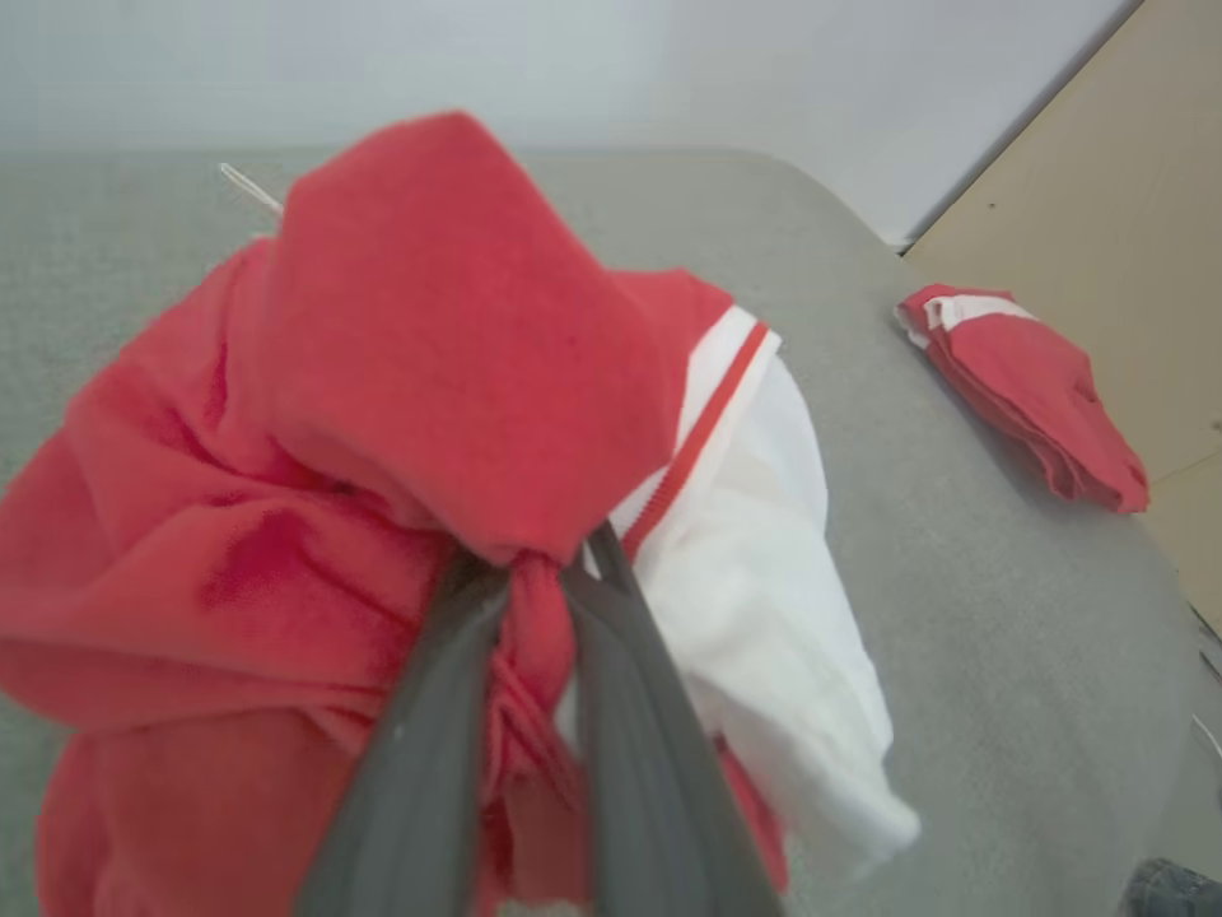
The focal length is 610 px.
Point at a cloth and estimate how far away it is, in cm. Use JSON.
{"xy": [1016, 367], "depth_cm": 35.1}
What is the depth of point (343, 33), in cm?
39.3
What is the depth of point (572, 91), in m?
0.53
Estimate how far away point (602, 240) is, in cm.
32.5
